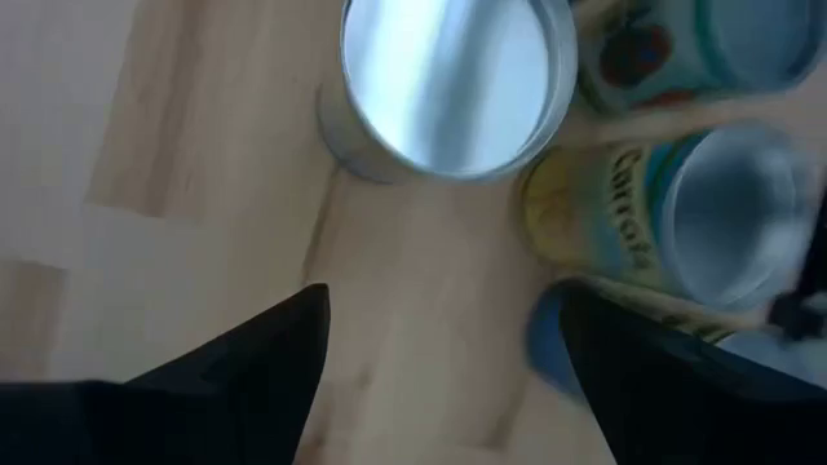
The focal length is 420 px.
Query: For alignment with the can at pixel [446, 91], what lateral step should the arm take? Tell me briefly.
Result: Just about 0.002 m to the left.
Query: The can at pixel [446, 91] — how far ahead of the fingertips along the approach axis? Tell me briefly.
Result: Approx. 0.021 m.
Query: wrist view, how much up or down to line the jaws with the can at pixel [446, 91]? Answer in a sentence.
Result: Moving 0.054 m up aligns it.
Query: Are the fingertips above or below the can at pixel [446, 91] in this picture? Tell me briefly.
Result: In the picture, the fingertips are below the can at pixel [446, 91].
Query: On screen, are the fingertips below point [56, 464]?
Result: No.
